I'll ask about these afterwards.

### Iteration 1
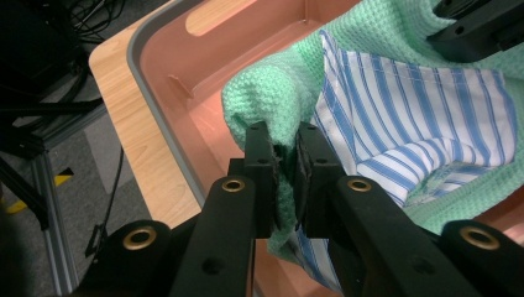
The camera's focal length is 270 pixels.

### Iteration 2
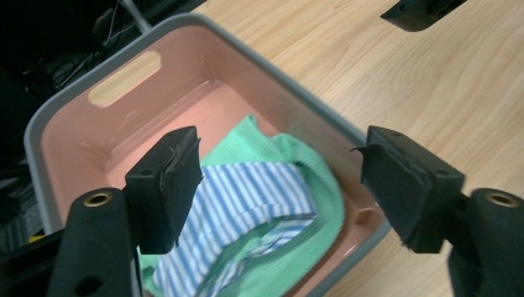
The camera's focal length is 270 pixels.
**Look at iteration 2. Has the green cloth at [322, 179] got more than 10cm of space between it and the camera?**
yes

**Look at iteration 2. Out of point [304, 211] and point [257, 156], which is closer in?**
Point [304, 211], by the look of it.

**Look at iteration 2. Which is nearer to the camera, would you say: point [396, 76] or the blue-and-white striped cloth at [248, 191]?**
The blue-and-white striped cloth at [248, 191], by the look of it.

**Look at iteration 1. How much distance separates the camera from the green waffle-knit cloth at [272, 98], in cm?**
Maybe 8.6cm.

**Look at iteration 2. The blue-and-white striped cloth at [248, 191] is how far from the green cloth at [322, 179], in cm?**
approx 6.2cm

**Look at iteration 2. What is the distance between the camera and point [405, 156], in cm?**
Looks like 8.5cm.

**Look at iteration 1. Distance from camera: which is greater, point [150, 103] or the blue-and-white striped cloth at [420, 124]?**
Farther: point [150, 103]

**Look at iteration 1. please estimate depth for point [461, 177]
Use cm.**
Its depth is about 12.9cm.

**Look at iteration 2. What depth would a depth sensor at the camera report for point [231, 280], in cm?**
I'd estimate 19.8cm.

